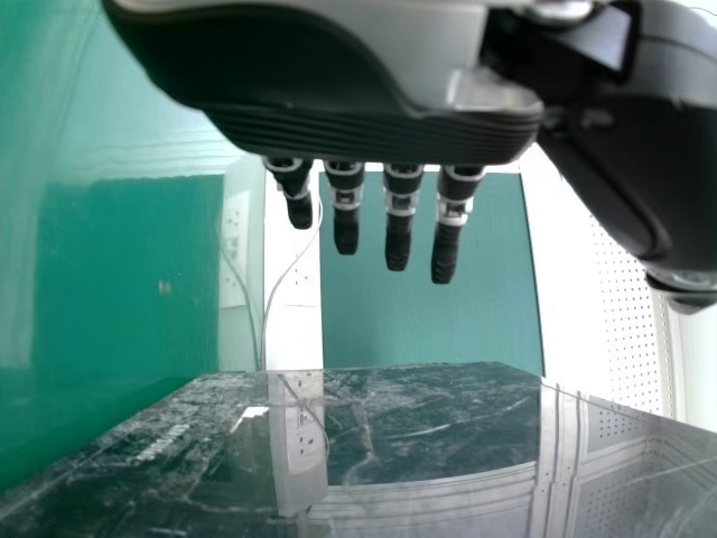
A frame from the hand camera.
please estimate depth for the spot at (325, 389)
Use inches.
12.8 in
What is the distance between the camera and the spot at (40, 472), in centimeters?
14.4 cm
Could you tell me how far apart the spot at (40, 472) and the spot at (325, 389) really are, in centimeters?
21.2 cm
